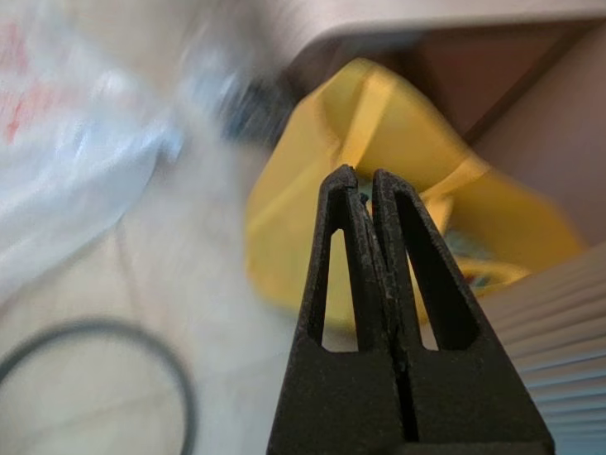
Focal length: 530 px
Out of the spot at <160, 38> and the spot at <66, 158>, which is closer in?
spot at <66, 158>
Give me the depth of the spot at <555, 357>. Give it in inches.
12.9
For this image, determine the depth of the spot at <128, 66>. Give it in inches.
33.7
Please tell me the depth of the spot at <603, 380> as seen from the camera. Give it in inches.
11.7
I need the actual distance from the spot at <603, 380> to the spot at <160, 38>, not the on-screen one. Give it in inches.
32.3
